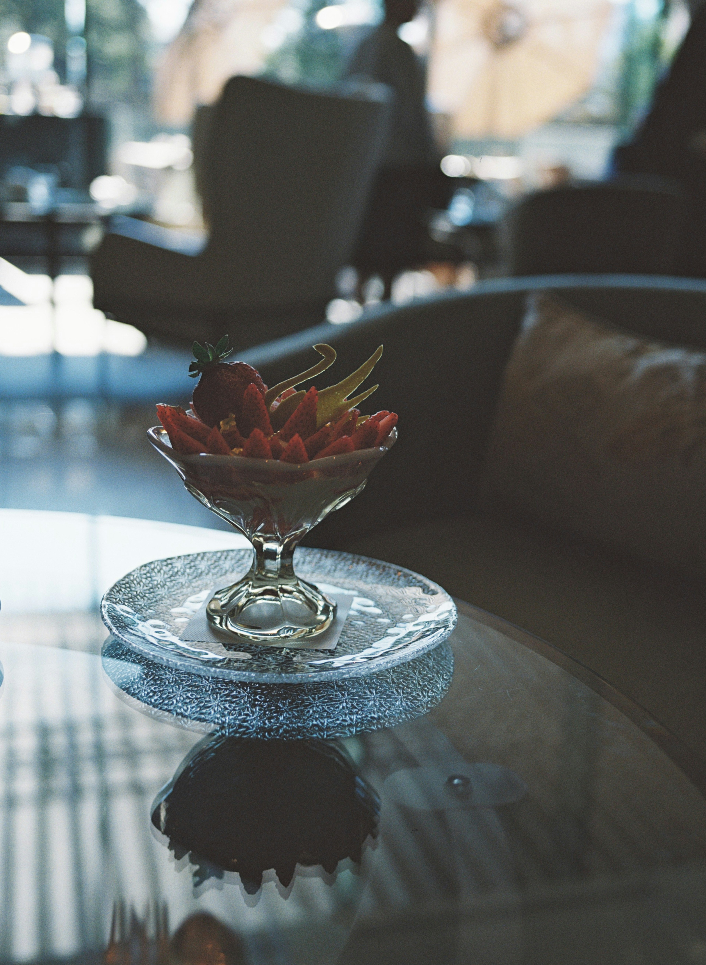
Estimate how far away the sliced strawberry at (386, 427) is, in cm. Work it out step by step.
Edges: (397, 414), (374, 446)
Actual span ≈ 3.0 cm
Span in the image = √((397 - 374)² + (446 - 414)²) = 39 px
Focal length ≈ 970 px
Depth = focal length · actual span / span in the image = 970 · 3.0 / 39 = 74.6 cm
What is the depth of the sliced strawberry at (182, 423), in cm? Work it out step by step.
Edges: (157, 411), (210, 432)
Actual span ≈ 4.2 cm
Span in the image = √((210 - 157)² + (432 - 411)²) = 57 px
Depth = focal length · actual span / span in the image = 970 · 4.2 / 57 = 71.5 cm
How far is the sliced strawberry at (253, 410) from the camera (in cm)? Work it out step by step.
Edges: (252, 383), (266, 436)
Actual span ≈ 4.0 cm
Span in the image = √((266 - 252)² + (436 - 383)²) = 55 px
Depth = focal length · actual span / span in the image = 970 · 4.0 / 55 = 70.5 cm
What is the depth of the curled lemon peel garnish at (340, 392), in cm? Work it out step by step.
Edges: (381, 345), (317, 428)
Actual span ≈ 8.3 cm
Span in the image = √((381 - 317)² + (428 - 345)²) = 105 px
Depth = focal length · actual span / span in the image = 970 · 8.3 / 105 = 76.7 cm
